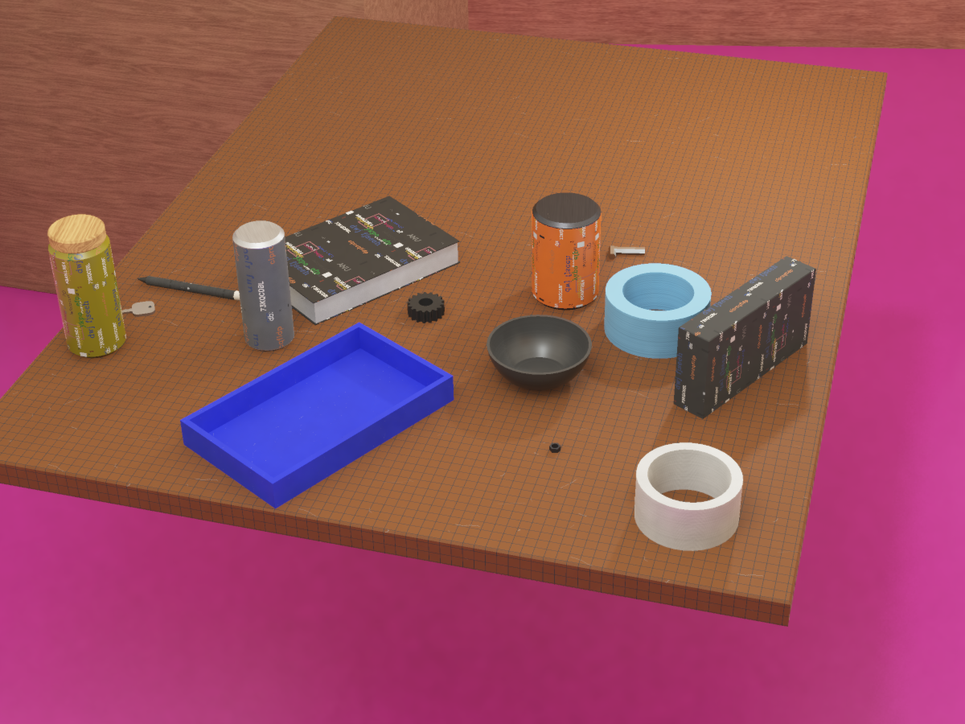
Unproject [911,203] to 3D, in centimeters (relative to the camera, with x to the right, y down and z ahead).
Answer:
(85.2, -31.4, 322.9)

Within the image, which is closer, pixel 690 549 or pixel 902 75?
pixel 690 549

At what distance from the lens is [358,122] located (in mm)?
2158

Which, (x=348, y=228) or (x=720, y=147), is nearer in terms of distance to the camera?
(x=348, y=228)

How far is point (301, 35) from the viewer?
2.548 meters

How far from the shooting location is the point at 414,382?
1672mm

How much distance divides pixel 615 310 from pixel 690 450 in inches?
9.68

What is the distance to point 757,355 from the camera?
1.650 meters

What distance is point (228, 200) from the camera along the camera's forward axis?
199.2 cm

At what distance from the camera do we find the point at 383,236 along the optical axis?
73.25 inches

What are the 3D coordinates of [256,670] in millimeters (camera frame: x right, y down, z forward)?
(-309, 421, 2220)

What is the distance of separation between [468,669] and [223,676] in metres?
0.333

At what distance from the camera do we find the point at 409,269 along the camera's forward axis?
5.976 ft

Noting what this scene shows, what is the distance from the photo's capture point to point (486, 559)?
1.475 metres

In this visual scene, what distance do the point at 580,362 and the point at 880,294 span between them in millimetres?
1478

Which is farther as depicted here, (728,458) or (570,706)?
(570,706)

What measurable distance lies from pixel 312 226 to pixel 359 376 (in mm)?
271
